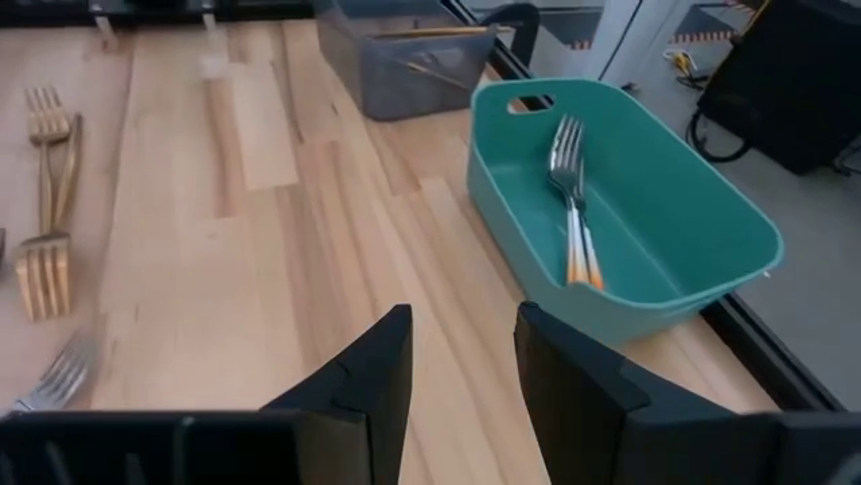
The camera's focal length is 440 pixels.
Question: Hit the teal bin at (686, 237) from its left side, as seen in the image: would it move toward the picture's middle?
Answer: No

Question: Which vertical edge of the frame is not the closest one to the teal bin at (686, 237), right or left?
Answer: Left

